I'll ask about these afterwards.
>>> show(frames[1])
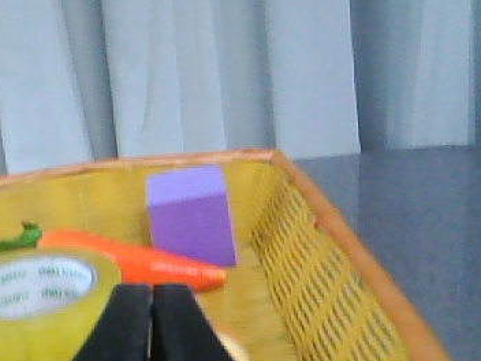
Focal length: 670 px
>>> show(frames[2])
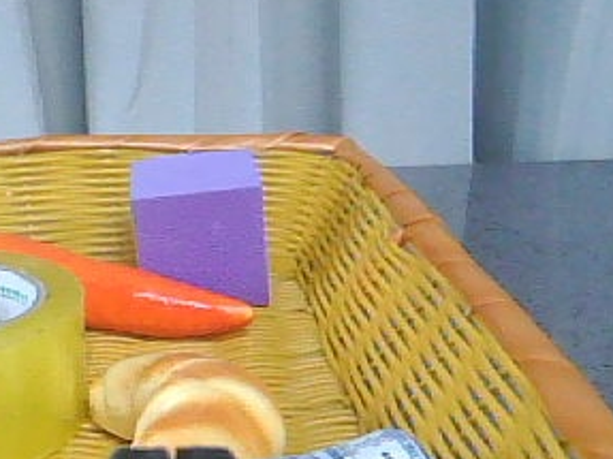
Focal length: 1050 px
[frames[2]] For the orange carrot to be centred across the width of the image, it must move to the right.
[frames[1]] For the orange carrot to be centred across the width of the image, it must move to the right.
